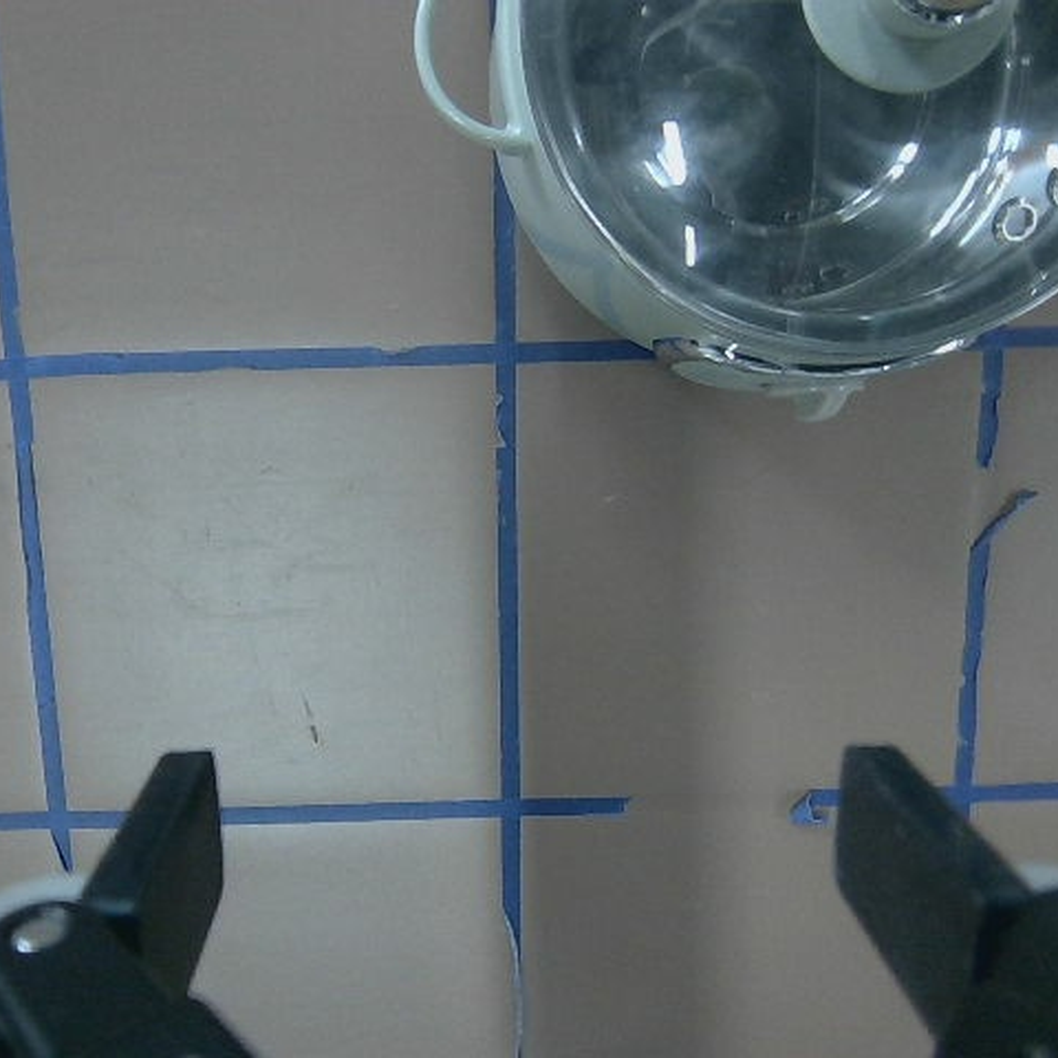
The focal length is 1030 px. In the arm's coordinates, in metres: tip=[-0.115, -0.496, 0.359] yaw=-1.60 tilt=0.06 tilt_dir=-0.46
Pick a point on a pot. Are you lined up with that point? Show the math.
Pot: pixel (799, 197)
Where the gripper would land: (473, 497)
Gap right in the picture ≈ 0.142 m
Gap up in the picture ≈ 0.133 m
Picture right, in the arm's axes = (cos(yaw), sin(yaw)) = (cos(-1.60), sin(-1.60)) = (-0.029, -1.000)
Picture up, in the arm's axes = (-sin(yaw), cos(yaw)) = (1.000, -0.029)
Move = gap right * picture right + gap up * picture up = 0.142 * (-0.029, -1.000) + 0.133 * (1.000, -0.029) = (0.129, -0.146) m
Target = tip + move = (-0.115, -0.496) + (0.129, -0.146) = (0.014, -0.642) m
Length of the move = sqrt(0.129^2 + (-0.146)^2) = 0.195 m
Lined up (within 0.02 m)? 0.195 >= 0.02, so no
